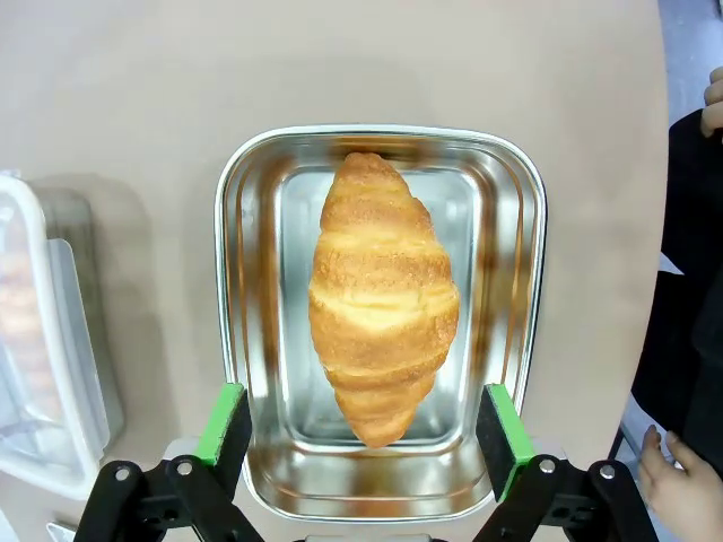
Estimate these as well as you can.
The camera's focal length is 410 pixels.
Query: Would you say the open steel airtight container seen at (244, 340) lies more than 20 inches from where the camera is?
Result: no
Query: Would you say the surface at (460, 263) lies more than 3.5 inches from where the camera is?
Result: yes
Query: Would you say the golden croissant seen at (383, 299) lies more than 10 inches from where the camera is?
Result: no
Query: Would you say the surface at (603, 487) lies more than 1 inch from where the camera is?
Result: yes
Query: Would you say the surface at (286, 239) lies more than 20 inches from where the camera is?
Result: no
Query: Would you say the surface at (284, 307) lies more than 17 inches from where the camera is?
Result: no
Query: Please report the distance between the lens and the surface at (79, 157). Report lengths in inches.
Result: 7.7 inches
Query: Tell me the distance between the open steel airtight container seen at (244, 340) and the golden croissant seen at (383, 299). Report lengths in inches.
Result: 2.5 inches
